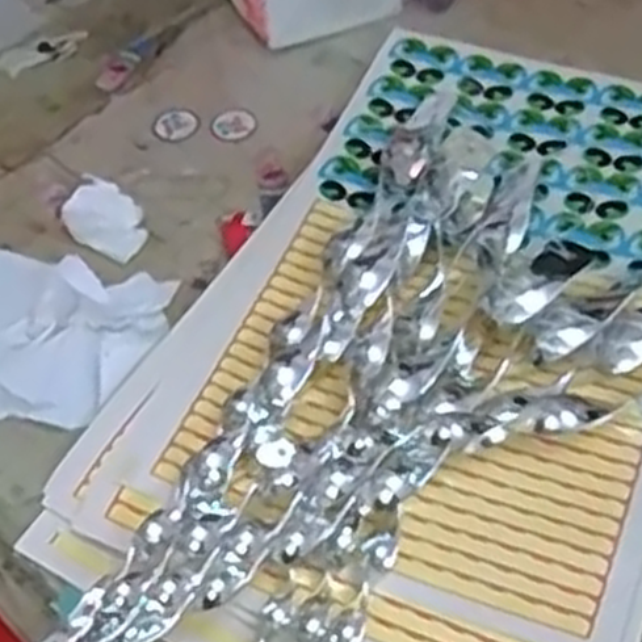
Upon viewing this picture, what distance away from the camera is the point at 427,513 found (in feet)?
1.44

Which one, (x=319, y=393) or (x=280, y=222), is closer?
(x=319, y=393)

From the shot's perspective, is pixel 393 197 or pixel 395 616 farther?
pixel 393 197

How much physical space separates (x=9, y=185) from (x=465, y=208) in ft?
0.86

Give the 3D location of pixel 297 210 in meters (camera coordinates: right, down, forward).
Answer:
(-0.012, -0.058, 0.555)

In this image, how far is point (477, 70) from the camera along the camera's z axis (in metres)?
0.61

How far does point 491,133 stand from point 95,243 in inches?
8.75

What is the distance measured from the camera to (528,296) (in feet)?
1.54

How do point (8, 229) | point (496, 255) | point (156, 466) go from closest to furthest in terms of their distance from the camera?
point (156, 466), point (496, 255), point (8, 229)

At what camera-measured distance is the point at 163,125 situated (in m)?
0.62

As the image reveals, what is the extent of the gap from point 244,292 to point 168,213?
0.277ft

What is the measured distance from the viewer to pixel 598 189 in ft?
1.79

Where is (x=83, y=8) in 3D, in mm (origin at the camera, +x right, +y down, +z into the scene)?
(-160, -210, 703)

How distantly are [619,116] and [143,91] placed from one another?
0.28 metres

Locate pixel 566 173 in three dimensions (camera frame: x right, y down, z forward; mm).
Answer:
(128, -77, 553)

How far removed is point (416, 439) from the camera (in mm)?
426

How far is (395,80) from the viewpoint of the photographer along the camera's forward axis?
609 millimetres

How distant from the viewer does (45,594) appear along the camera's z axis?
0.44 meters

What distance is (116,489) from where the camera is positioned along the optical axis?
0.46m

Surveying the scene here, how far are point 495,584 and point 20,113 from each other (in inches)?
16.01

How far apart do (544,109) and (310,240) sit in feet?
0.51

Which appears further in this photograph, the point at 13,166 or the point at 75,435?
the point at 13,166

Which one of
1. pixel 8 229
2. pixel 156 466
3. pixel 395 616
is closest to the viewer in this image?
pixel 395 616
